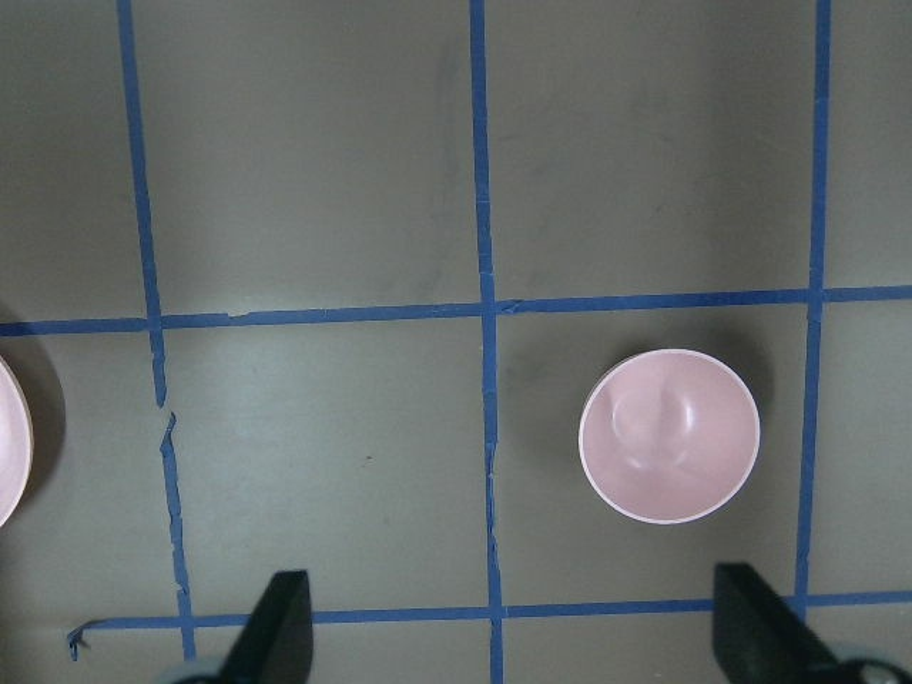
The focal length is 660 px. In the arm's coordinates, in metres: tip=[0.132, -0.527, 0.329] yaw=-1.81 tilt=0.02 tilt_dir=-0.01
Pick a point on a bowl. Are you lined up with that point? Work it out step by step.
Bowl: at (670, 423)
Spot straight below the gripper: (481, 384)
Error right in the picture ≈ 0.137 m
Error up in the picture ≈ -0.033 m
Picture right, in the arm's axes = (cos(yaw), sin(yaw)) = (cos(-1.81), sin(-1.81)) = (-0.237, -0.972)
Picture up, in the arm's axes = (-sin(yaw), cos(yaw)) = (0.972, -0.237)
Move = error right × picture right + error up × picture up = 0.137 × (-0.237, -0.972) + (-0.033) × (0.972, -0.237) = (-0.065, -0.125) m
Goal = tip + move = (0.132, -0.527) + (-0.065, -0.125) = (0.067, -0.652) m
Distance to move = √((-0.065)² + (-0.125)²) = 0.141 m
Lined up (within 0.02 m)? 0.141 ≥ 0.02, so no
